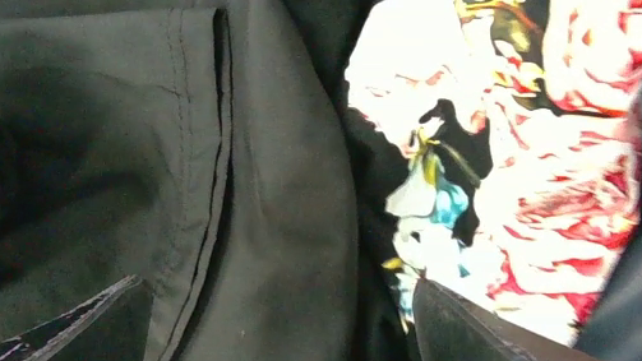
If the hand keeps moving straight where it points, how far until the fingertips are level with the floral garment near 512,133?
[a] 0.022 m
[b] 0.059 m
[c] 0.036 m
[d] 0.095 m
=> c
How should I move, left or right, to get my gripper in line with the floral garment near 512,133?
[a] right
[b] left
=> a
